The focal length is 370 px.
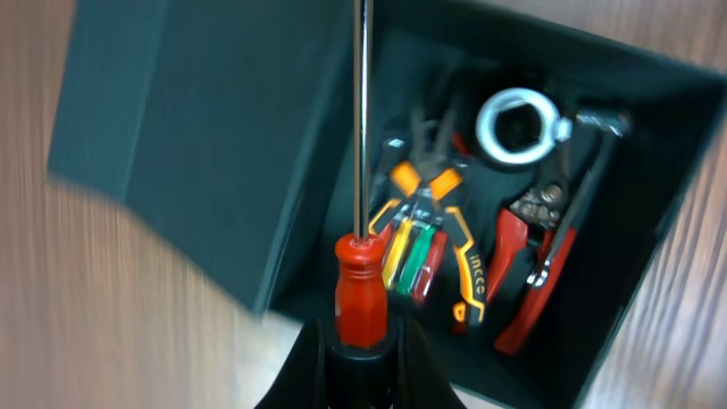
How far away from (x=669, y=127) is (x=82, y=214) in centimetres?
42.7

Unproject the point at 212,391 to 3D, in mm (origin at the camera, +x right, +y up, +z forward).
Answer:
(-133, -163, 322)

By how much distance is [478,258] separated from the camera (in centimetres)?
24.7

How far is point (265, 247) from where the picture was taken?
0.688 feet

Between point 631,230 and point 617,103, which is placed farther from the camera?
point 617,103

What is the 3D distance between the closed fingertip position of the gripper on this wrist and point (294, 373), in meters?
0.032

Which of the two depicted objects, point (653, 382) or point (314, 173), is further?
point (653, 382)

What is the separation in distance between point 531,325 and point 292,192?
0.191 meters

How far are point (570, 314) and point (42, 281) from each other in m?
0.431

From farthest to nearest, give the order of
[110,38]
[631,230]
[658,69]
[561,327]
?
[110,38] > [561,327] > [631,230] > [658,69]

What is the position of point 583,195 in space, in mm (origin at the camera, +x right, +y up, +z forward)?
(148, 7, 248)

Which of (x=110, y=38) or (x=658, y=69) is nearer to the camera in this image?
(x=658, y=69)

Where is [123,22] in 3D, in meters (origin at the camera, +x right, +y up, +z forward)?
(-0.187, 0.142, 0.282)

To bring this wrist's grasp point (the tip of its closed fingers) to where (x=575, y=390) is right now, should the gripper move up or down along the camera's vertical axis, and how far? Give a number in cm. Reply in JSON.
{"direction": "down", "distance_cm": 6.3}

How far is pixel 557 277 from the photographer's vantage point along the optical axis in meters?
0.254

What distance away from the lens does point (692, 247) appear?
0.249 metres

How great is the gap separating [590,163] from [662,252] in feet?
0.269

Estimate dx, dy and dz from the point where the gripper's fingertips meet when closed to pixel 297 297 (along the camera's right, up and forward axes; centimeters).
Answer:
(-4.6, -3.0, 16.3)

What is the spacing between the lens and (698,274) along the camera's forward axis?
0.823 feet

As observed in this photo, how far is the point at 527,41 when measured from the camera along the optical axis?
20.1 centimetres

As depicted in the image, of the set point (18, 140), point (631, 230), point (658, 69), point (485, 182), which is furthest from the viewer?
point (18, 140)

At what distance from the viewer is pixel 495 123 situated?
0.748 ft

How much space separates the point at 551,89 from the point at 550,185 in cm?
6.4

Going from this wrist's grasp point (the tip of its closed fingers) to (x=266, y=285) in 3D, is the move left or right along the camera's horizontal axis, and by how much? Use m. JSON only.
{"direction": "left", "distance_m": 0.055}

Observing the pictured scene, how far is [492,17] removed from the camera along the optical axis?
0.189m

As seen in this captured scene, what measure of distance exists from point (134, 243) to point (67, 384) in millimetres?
164

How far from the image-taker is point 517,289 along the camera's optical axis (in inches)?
10.48
